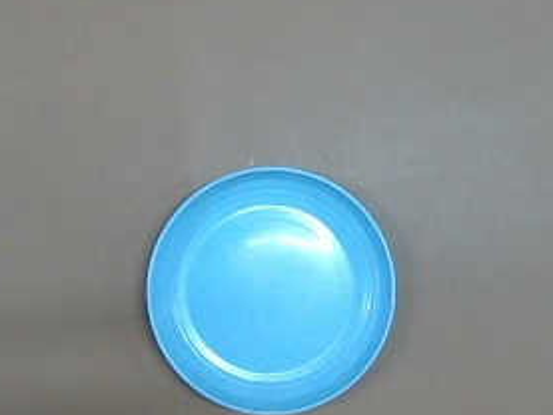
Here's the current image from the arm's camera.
Estimate depth: point column 194, row 206.
~61.4 centimetres
what's the real distance point column 244, row 278 to point column 118, row 260
~10.4 centimetres
How much distance separates the camera from point column 366, row 272?
~62.5 centimetres
How far apart are point column 322, row 186 and point column 194, row 206 in real space, point to point?
~10.3 centimetres
Estimate how far from the lens point column 436, row 50 is.
~64.5 centimetres
